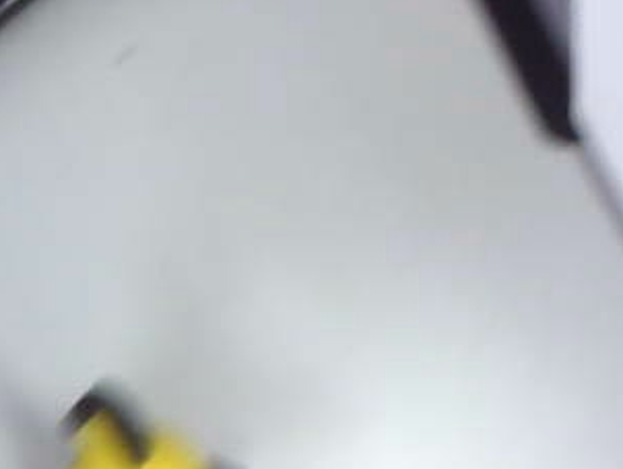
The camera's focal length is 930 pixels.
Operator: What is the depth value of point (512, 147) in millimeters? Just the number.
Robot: 296
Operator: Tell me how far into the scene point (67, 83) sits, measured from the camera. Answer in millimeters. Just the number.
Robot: 268
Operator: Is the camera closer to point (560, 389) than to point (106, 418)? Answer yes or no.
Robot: No
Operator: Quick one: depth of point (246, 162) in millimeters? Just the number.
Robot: 275
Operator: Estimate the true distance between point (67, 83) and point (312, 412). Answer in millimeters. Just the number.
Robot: 118
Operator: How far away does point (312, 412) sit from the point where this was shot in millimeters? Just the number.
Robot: 262
